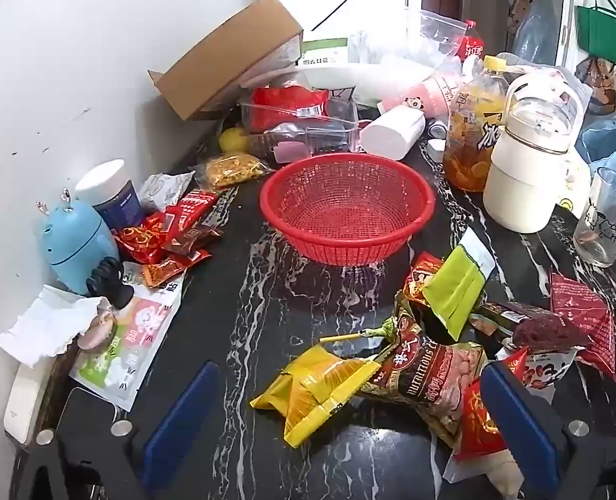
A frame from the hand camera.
Along the camera's viewing axis, the point at <509, 176> is 0.296 m out.
Straight-line distance, the point at <524, 307> to the point at <519, 98>: 0.239 m.
The camera is separated from the point at <498, 327> by 0.198 m.
Between the point at <135, 244> and the point at <249, 56>, the one closer to the camera is the point at <135, 244>.
The distance from the camera to the point at <524, 307> is 0.206 m.
From where the picture was taken, the point at <519, 98> is about 0.268 m away.
